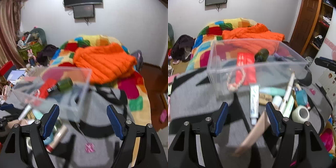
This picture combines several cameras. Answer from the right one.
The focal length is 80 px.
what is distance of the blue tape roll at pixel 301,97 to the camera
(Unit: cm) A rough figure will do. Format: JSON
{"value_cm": 15}
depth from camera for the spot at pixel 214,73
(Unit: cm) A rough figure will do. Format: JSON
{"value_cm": 12}
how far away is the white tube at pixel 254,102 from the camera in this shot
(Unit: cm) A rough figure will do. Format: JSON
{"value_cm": 15}
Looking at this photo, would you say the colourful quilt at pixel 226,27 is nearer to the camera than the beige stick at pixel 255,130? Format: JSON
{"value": false}
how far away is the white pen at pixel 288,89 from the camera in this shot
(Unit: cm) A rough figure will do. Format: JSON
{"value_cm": 16}
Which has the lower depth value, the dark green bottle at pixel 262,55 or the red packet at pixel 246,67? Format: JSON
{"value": "red packet"}
